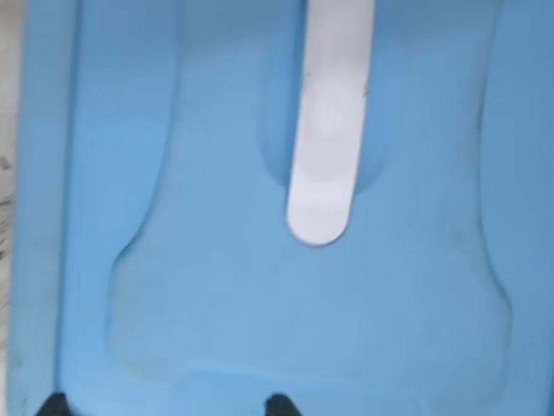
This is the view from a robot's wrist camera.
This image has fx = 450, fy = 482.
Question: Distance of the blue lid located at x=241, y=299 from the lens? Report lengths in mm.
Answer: 185 millimetres.

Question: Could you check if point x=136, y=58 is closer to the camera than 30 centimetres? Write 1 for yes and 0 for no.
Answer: 1

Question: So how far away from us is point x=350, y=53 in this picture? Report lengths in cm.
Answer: 17.4 centimetres.

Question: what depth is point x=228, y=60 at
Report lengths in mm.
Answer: 171 millimetres.

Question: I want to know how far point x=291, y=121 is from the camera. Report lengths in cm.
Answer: 17.9 centimetres.

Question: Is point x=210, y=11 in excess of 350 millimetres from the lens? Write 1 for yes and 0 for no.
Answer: 0

